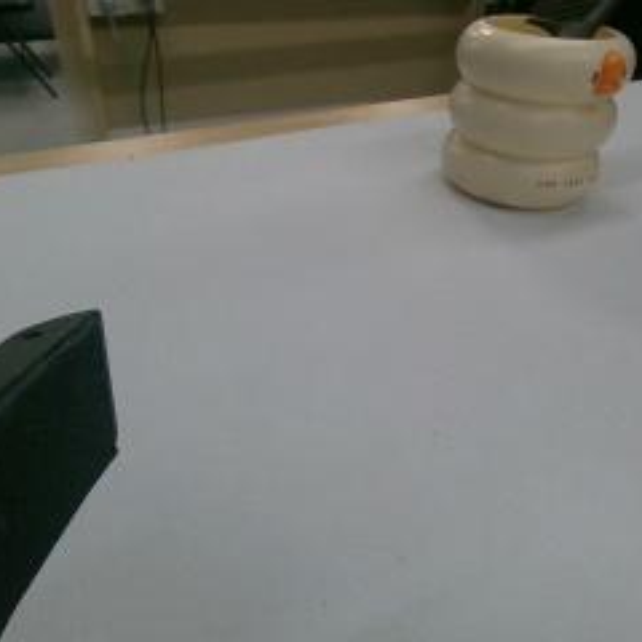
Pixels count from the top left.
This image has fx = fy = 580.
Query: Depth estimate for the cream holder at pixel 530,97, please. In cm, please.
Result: 32.6
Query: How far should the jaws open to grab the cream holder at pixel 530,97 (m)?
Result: 0.098
